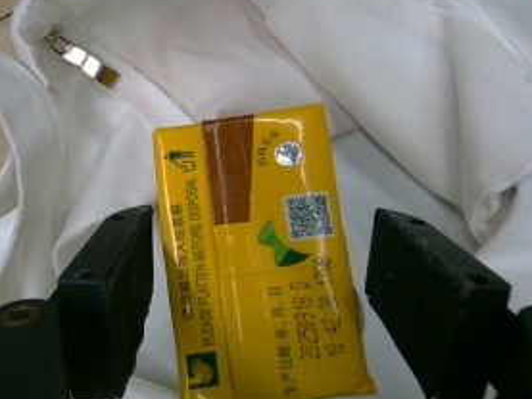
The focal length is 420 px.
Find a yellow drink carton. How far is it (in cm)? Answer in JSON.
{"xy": [260, 263], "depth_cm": 8.8}
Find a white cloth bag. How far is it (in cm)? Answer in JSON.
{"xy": [429, 91], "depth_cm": 17.7}
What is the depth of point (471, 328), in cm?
6.7
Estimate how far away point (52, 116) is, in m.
0.150
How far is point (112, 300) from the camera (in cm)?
6.8
